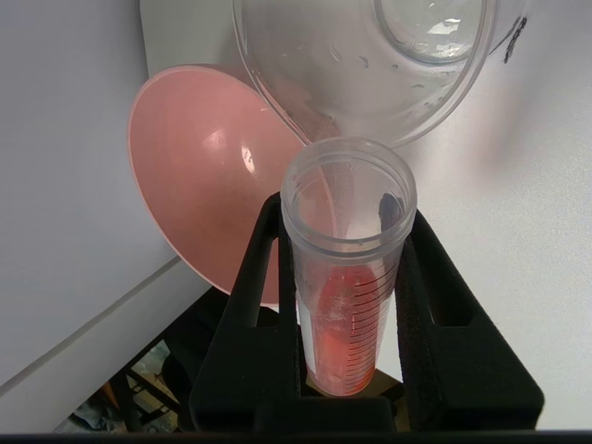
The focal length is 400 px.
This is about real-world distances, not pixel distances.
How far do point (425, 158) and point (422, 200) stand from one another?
0.093 ft

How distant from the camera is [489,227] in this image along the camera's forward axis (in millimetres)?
233

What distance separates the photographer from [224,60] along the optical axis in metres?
0.27

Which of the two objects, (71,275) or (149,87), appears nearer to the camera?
(149,87)

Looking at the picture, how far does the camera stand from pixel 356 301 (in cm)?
10.9

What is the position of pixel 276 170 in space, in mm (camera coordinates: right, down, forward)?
(-14, -37, 284)

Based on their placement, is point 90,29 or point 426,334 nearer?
point 426,334

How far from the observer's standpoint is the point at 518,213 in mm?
219

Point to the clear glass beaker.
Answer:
(361, 68)

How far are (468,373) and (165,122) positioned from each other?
0.23 m

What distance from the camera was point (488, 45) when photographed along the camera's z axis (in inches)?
7.26

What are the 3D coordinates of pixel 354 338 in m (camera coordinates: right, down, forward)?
(0.019, 0.037, 0.125)

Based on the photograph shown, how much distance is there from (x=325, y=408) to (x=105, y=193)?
0.32 m

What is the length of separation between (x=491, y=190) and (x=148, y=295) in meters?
0.36

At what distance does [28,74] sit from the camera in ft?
0.80

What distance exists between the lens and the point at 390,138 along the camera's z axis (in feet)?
0.76

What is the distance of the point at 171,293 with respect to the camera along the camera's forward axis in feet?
1.54

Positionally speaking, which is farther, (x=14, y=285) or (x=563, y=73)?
(x=14, y=285)
